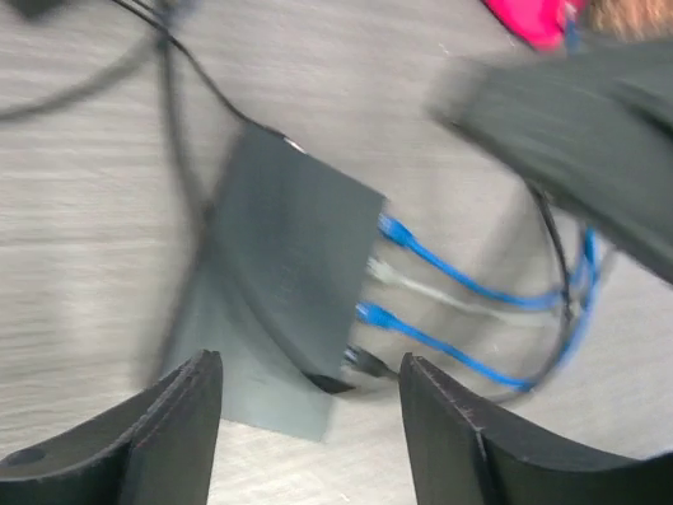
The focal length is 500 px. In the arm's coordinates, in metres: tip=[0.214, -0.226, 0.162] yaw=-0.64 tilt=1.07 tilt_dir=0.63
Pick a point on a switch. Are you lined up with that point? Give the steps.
Switch: at (295, 242)
Going straight down, the gripper lands at: (186, 367)
Error right in the image: about 0.053 m
Error up in the image: about 0.071 m
Image right, in the arm's axes = (cos(yaw), sin(yaw)) = (cos(-0.64), sin(-0.64)) = (0.802, -0.597)
Image up, in the arm's axes = (-sin(yaw), cos(yaw)) = (0.597, 0.802)
Move = error right * image right + error up * image up = 0.053 * (0.802, -0.597) + 0.071 * (0.597, 0.802) = (0.085, 0.025) m
New position = tip + move = (0.214, -0.226) + (0.085, 0.025) = (0.299, -0.201) m
Distance to move = sqrt(0.085^2 + 0.025^2) = 0.089 m
Lined up (within 0.02 m)? 0.089 >= 0.02, so no
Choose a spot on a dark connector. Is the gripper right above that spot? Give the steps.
Dark connector: at (361, 364)
Going straight down, the gripper lands at: (186, 367)
Error right in the image: about 0.115 m
Error up in the image: about 0.002 m
Image right, in the arm's axes = (cos(yaw), sin(yaw)) = (cos(-0.64), sin(-0.64)) = (0.802, -0.597)
Image up, in the arm's axes = (-sin(yaw), cos(yaw)) = (0.597, 0.802)
Move = error right * image right + error up * image up = 0.115 * (0.802, -0.597) + 0.002 * (0.597, 0.802) = (0.093, -0.067) m
New position = tip + move = (0.214, -0.226) + (0.093, -0.067) = (0.307, -0.293) m
Distance to move = sqrt(0.093^2 + (-0.067)^2) = 0.115 m
Lined up (within 0.02 m)? 0.115 >= 0.02, so no
